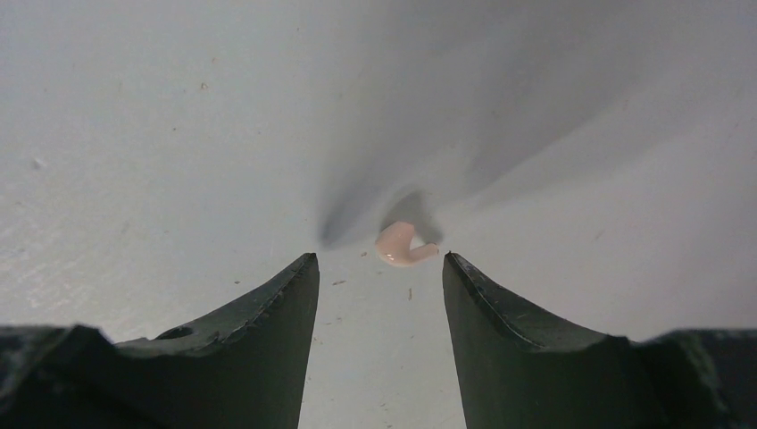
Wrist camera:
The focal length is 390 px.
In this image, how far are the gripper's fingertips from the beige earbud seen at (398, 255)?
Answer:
1.9cm.
